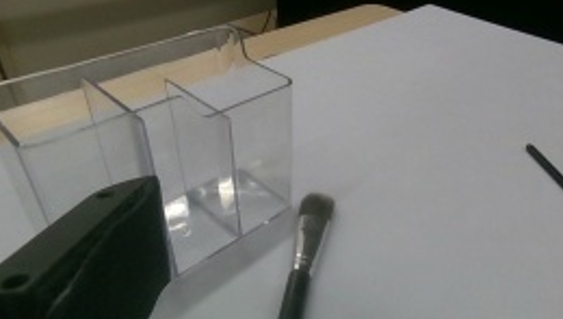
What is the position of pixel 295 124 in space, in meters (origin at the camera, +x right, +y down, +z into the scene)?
(0.012, -0.028, 0.377)

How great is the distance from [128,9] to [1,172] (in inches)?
51.84

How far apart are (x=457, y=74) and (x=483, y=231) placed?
0.736ft

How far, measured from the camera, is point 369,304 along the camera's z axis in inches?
9.14

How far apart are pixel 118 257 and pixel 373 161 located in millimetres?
274

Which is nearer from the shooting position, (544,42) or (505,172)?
(505,172)

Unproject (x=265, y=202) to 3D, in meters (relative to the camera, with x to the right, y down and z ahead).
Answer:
(-0.009, 0.025, 0.273)

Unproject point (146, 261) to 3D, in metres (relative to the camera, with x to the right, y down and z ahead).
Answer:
(-0.023, 0.017, 0.083)

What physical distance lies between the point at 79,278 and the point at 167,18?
1.68 meters

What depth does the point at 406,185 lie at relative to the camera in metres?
0.31

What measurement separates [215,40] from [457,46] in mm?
337

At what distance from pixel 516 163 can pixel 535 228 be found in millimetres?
69

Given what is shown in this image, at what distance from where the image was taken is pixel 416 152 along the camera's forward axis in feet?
1.12

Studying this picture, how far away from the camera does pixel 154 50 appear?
0.832 ft

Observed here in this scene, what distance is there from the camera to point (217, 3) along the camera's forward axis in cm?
173.7

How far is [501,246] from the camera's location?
0.26 m

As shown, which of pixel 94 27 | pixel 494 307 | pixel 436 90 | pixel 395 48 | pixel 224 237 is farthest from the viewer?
pixel 94 27

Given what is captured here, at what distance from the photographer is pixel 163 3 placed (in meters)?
1.59

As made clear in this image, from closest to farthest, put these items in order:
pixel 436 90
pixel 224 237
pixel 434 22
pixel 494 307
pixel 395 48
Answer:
pixel 494 307
pixel 224 237
pixel 436 90
pixel 395 48
pixel 434 22

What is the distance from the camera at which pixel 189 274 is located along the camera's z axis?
254 millimetres

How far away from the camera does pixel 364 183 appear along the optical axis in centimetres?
31.2

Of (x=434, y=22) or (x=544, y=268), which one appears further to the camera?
(x=434, y=22)
